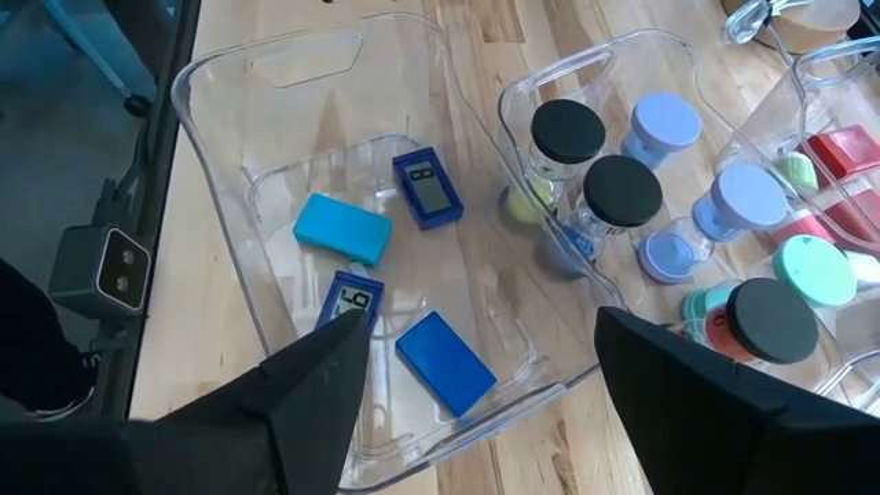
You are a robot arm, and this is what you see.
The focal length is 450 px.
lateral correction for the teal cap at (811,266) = Right.
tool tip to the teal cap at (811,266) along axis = 137 millimetres.
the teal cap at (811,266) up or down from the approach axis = Down.
